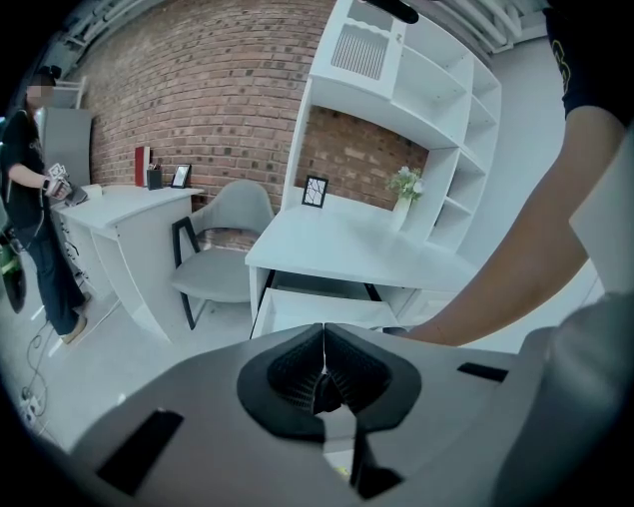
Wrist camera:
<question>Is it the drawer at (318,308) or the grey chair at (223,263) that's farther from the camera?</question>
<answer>the grey chair</answer>
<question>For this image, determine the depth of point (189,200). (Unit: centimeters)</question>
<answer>65.3 centimeters</answer>
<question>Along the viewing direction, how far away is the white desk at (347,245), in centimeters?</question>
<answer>40.7 centimeters</answer>
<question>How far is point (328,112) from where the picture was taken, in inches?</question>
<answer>24.0 inches</answer>
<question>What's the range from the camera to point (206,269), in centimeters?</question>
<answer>61.8 centimeters</answer>
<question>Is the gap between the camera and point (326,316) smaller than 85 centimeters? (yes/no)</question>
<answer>yes</answer>
